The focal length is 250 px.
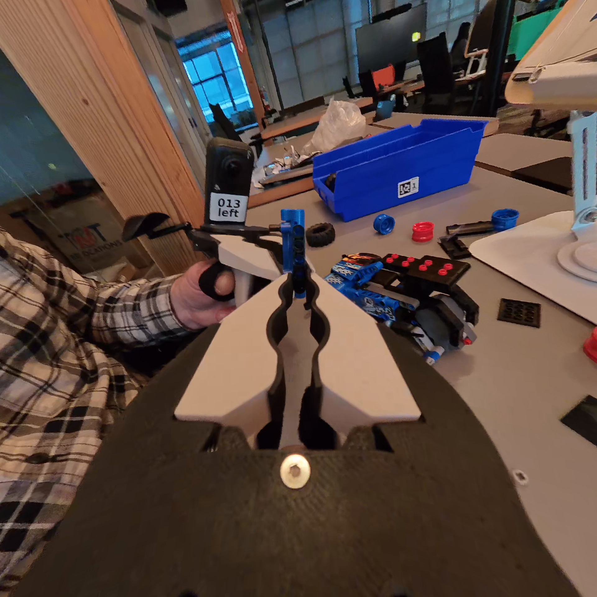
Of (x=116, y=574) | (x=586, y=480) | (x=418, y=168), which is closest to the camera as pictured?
(x=116, y=574)

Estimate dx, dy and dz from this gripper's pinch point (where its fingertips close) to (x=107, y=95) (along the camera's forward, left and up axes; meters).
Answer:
(0.375, 0.404, 0.412)

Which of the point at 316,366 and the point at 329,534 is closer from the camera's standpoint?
the point at 329,534

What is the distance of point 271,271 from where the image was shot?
0.522 ft

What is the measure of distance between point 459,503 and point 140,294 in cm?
36.6

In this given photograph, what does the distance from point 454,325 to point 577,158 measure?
0.807 feet

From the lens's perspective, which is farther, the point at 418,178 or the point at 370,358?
the point at 418,178

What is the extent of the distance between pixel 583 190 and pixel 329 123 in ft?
2.475

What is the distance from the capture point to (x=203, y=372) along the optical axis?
7.5 cm

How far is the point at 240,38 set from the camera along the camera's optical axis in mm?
3817

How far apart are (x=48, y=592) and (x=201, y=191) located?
16.224 feet

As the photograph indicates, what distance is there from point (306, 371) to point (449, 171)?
48.1 centimetres

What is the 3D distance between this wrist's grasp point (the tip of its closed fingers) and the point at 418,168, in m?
0.450

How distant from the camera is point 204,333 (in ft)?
0.291

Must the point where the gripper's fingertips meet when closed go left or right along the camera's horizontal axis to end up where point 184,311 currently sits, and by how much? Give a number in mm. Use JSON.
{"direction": "left", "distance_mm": 127}

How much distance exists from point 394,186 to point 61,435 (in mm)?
572

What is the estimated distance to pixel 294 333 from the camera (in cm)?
31.5

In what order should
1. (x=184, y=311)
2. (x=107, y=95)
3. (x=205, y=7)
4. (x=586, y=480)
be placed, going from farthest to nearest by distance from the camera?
(x=205, y=7) > (x=107, y=95) > (x=184, y=311) > (x=586, y=480)

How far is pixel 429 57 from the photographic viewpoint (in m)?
2.022

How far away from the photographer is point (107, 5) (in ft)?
1.804

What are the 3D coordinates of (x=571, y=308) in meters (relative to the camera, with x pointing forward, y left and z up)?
(0.237, -0.258, -0.010)

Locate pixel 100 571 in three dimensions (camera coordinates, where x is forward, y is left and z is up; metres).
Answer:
(0.038, 0.030, -0.041)

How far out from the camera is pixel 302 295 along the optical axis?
0.163 meters

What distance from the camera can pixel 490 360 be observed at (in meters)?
0.224

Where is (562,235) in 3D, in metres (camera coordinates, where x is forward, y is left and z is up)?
(0.315, -0.331, 0.079)

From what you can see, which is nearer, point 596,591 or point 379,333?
point 379,333

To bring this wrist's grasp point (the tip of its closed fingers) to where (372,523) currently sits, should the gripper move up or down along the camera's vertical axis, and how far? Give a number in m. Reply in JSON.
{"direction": "down", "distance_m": 0.053}
